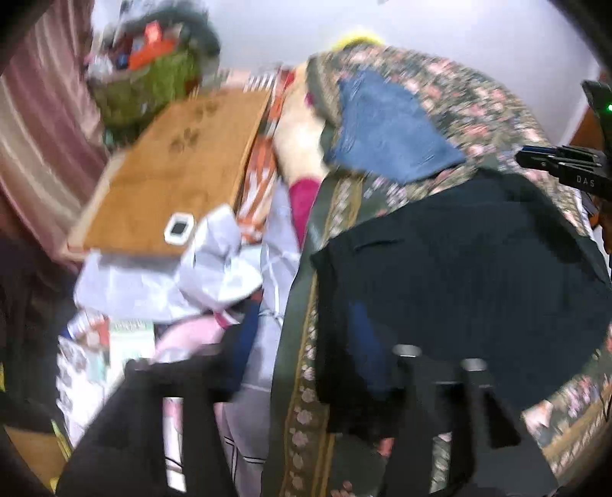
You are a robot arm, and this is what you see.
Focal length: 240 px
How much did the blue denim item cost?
I can't tell its price from the photo.
I need to know which is nearer the camera, point (x=200, y=86) or point (x=376, y=124).
Point (x=376, y=124).
I'd like the distance from the camera to the brown board seen at (x=172, y=172).
14.9 inches.
Which one is closer up, point (x=337, y=278) or point (x=469, y=123)?
Point (x=337, y=278).
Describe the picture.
A camera view past dark gripper fingers shows a black garment and a piece of blue denim on a floral-patterned cover, beside a brown board and some pale cloth.
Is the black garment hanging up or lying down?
It is lying down on the patterned fabric.
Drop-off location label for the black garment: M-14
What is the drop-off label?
The drop-off label is M-14.
